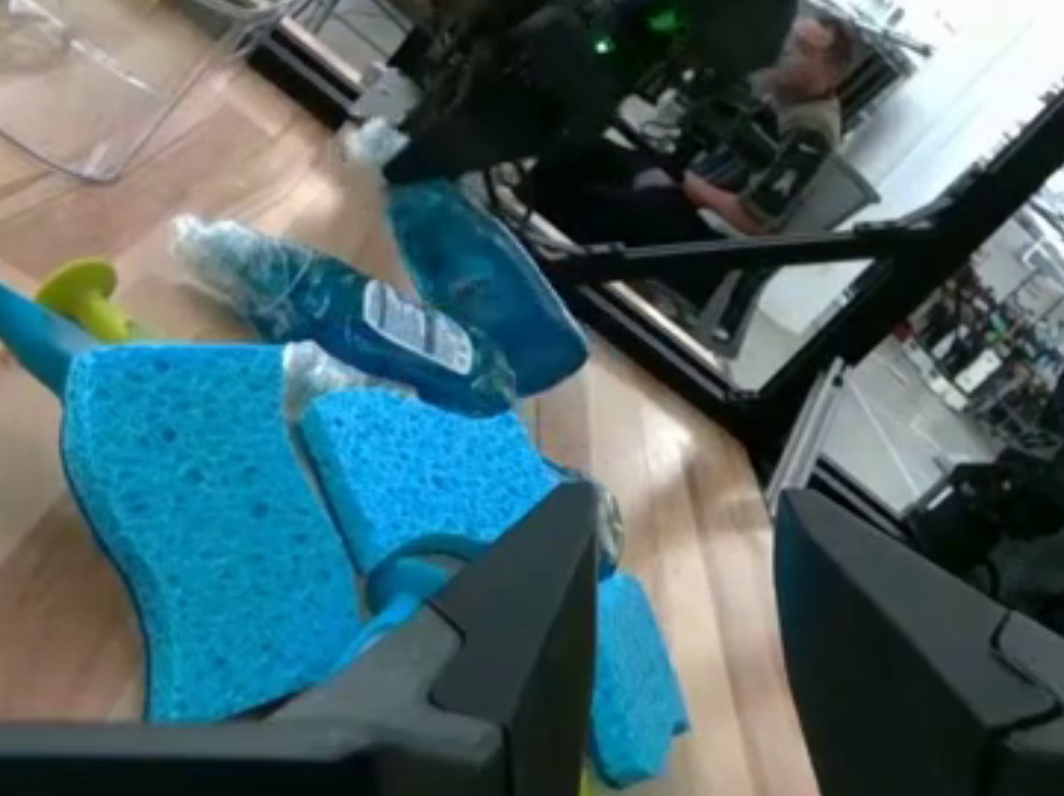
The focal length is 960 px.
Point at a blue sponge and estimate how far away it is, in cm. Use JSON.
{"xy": [201, 508], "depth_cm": 26.1}
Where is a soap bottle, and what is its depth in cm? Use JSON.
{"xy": [476, 272], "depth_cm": 49.3}
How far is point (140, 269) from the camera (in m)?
0.439
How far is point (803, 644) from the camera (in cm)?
9.4
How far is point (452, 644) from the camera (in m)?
0.068
